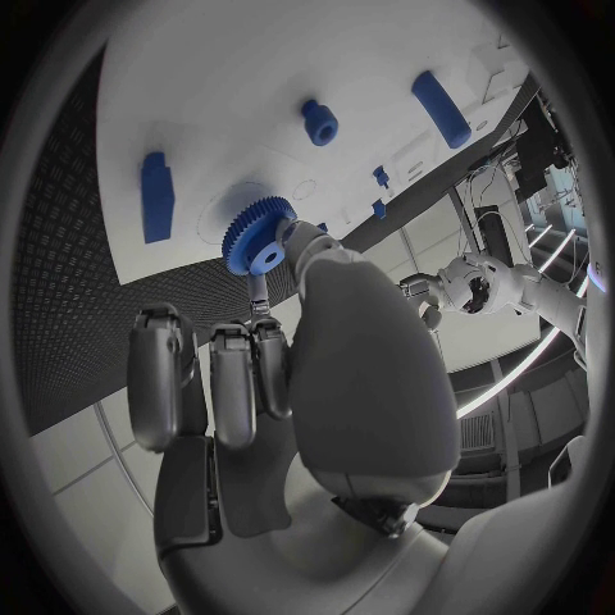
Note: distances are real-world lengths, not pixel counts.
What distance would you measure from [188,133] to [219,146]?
0.018 meters

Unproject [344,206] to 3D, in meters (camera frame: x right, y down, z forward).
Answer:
(0.062, -0.118, 0.236)

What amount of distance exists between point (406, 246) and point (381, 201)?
4.540 ft

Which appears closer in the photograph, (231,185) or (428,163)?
(231,185)

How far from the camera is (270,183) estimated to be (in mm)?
119

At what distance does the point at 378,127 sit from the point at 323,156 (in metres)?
0.052

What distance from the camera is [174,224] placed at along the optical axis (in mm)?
96

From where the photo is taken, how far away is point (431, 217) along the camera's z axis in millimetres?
1179

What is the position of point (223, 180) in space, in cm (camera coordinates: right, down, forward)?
(-4.9, -6.3, 9.1)

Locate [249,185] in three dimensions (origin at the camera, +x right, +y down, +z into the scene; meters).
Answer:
(-0.037, -0.069, 0.108)

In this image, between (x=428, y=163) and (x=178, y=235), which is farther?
(x=428, y=163)

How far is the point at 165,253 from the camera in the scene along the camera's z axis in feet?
0.370

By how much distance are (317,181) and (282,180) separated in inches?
1.60

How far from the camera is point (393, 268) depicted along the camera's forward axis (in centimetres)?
144.9

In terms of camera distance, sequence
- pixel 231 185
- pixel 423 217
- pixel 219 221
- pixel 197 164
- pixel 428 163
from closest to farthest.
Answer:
pixel 197 164 → pixel 231 185 → pixel 219 221 → pixel 428 163 → pixel 423 217

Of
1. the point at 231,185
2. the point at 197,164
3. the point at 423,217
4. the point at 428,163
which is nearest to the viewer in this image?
the point at 197,164

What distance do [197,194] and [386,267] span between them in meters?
1.643

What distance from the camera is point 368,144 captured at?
12.1 cm

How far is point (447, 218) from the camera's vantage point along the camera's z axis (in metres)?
1.100

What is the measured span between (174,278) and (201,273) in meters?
0.036

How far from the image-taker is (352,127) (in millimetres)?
96

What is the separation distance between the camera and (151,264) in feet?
0.359

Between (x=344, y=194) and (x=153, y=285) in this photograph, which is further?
(x=344, y=194)
